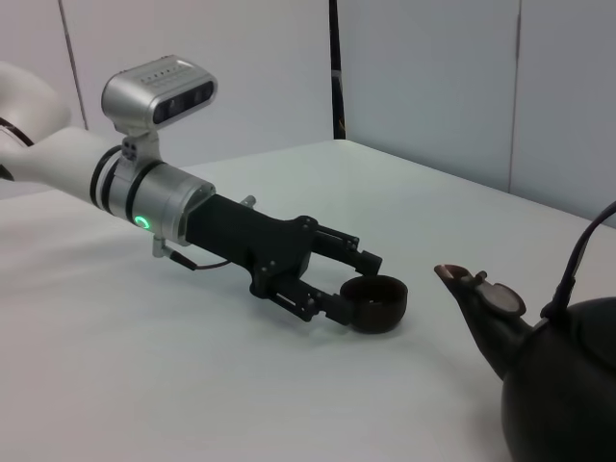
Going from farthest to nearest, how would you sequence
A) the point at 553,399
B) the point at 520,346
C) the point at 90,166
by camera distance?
the point at 90,166
the point at 520,346
the point at 553,399

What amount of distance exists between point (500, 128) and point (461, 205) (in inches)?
4.41

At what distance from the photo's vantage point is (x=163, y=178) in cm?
45.3

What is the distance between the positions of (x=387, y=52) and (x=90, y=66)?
0.424 metres

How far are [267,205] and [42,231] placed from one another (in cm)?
26.1

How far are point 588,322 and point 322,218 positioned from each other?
0.426 metres

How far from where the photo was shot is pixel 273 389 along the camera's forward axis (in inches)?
15.09

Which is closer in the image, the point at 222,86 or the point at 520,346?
the point at 520,346

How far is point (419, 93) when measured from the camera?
838 millimetres

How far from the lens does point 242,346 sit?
1.416 feet

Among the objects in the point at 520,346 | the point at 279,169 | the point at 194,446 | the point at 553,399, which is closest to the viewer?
the point at 553,399

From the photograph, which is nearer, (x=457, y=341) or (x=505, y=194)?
(x=457, y=341)

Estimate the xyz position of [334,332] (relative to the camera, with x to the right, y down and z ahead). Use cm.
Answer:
(1.5, 7.6, 44.4)

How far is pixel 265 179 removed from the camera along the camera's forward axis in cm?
83.2

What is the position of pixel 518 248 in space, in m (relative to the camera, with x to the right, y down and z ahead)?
(0.198, 0.016, 0.571)

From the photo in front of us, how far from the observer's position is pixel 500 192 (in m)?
0.731

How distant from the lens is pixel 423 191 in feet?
2.461

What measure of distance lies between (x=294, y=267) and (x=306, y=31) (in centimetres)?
61.2

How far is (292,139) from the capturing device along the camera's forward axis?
990 mm

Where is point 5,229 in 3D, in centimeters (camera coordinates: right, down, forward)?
(-36.3, -0.3, 69.2)

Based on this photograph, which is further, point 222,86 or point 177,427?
point 222,86

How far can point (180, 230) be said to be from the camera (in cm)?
45.1

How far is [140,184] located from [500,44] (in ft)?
1.499
